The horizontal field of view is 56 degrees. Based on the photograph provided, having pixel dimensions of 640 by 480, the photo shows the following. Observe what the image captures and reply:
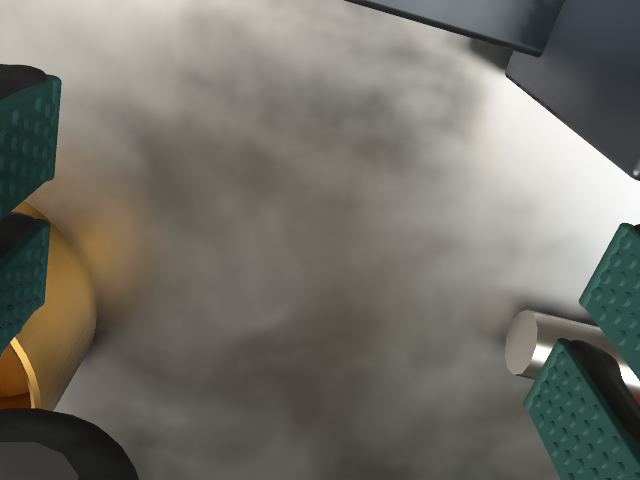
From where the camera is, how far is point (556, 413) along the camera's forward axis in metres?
0.13

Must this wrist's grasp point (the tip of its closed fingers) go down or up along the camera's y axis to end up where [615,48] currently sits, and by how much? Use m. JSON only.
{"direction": "up", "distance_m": 0.044}

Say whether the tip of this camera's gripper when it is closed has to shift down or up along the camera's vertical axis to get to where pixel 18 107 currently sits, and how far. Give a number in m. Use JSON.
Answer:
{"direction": "up", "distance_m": 0.026}

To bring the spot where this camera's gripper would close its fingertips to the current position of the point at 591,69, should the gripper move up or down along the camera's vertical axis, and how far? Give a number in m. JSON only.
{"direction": "up", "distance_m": 0.042}

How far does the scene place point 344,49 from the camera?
0.19 m

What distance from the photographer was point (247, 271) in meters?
0.22

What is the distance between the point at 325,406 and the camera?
0.25 metres

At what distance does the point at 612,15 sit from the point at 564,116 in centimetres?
2.3

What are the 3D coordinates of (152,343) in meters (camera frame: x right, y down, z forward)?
(-0.065, 0.040, 0.237)

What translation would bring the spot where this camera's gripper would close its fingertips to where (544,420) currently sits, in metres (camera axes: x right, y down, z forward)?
(0.049, 0.036, 0.007)

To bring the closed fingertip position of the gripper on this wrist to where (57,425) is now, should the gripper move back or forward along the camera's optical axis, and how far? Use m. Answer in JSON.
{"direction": "back", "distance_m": 0.087}

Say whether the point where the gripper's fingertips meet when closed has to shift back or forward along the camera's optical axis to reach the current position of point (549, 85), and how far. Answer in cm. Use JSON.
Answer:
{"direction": "forward", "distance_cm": 2.4}

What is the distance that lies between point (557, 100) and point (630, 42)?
27mm

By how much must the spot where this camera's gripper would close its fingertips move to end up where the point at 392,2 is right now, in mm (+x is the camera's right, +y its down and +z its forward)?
(18, -66, 28)

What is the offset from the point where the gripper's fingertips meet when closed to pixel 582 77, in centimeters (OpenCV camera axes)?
(5.8, -4.1, 0.7)

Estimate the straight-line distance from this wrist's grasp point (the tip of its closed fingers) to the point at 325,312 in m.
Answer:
0.10

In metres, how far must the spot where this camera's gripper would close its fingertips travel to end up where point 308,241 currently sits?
0.09

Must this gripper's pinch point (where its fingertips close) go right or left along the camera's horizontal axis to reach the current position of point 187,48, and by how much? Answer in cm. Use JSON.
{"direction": "left", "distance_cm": 4.2}

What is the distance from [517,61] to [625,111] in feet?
0.23

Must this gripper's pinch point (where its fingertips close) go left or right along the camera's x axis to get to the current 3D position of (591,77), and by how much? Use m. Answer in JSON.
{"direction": "right", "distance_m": 0.058}
